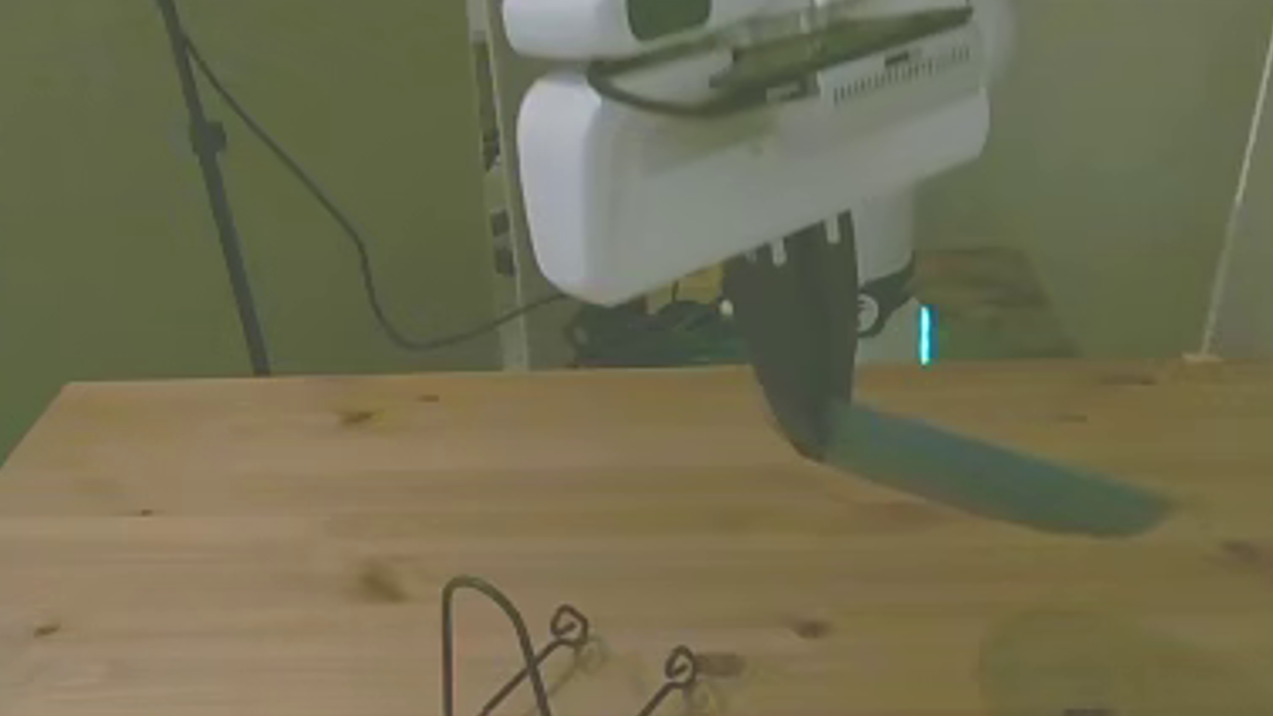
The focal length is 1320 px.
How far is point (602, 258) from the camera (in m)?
0.441
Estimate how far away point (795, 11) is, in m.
0.445
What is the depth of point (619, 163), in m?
0.436
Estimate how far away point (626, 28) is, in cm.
40.9
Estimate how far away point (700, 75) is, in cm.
44.1
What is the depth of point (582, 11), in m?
0.406
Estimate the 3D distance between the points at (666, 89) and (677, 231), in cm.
4.8
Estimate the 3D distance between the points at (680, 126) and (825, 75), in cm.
6.7
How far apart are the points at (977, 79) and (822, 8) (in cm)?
9.8
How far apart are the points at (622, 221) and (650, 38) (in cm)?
6.0
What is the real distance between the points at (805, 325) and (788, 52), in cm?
10.7
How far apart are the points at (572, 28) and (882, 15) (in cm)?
13.4
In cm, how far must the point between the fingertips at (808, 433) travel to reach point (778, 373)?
3.5
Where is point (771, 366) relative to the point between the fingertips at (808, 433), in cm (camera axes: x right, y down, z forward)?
-1.7, -2.6, -2.0
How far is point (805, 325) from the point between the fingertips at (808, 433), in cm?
5.2
